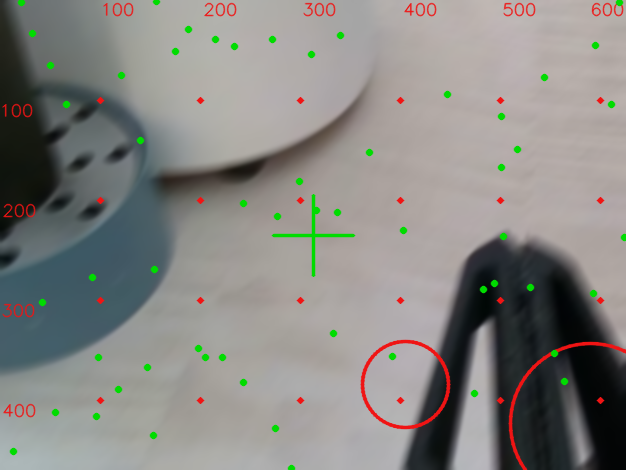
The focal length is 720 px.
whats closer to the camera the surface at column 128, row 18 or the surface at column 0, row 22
surface at column 0, row 22

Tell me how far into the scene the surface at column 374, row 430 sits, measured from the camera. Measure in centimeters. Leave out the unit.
25.2

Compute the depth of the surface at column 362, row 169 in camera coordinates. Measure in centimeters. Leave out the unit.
36.4

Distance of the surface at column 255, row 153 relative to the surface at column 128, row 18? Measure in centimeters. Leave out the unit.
8.0

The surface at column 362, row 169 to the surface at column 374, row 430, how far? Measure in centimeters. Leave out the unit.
15.1

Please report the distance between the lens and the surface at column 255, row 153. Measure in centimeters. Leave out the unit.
34.6

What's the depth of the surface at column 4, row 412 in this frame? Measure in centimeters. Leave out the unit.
27.4

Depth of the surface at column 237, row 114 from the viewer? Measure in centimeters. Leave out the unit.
33.0

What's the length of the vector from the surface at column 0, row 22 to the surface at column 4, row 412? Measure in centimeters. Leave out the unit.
13.3

